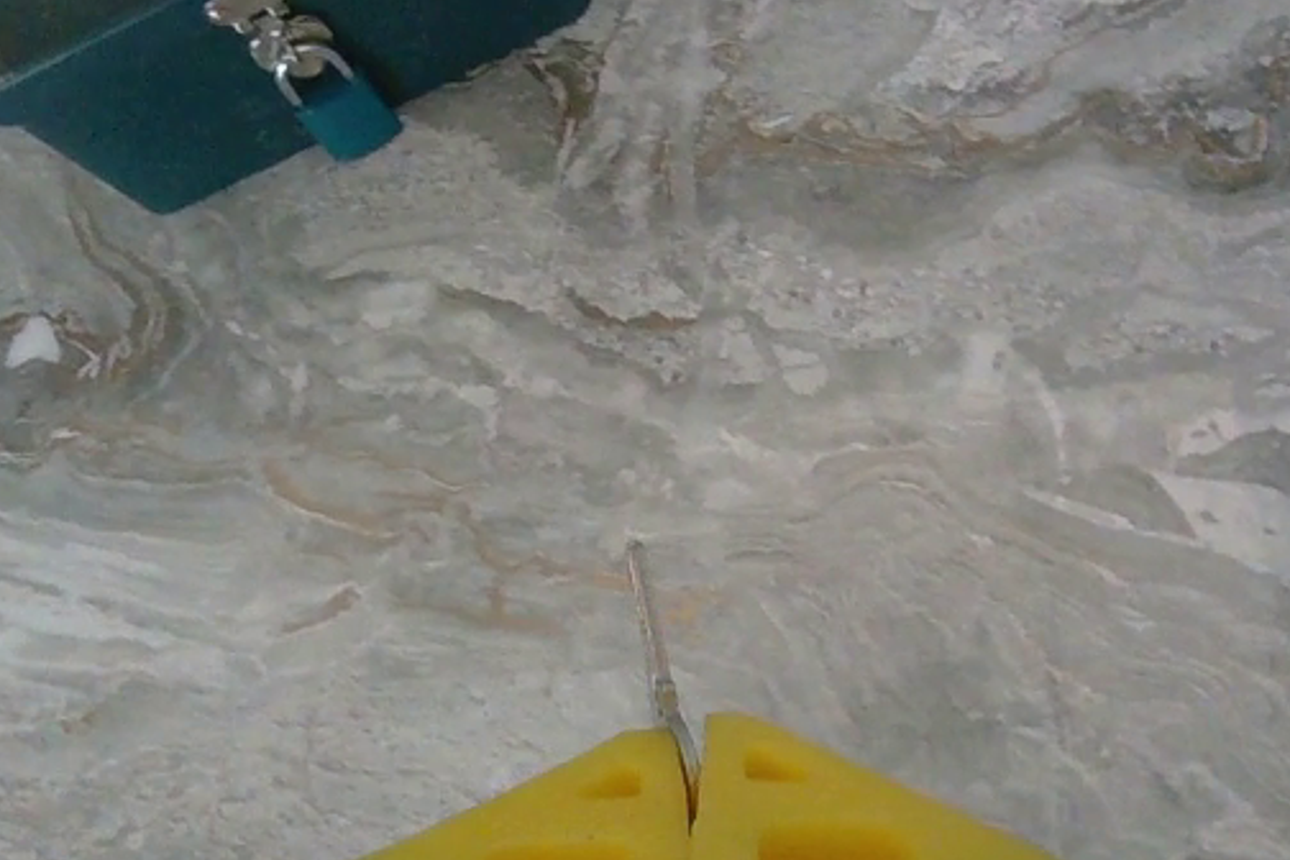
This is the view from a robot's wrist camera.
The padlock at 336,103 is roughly 2.4 cm across.
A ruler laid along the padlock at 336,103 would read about 4.0 cm.
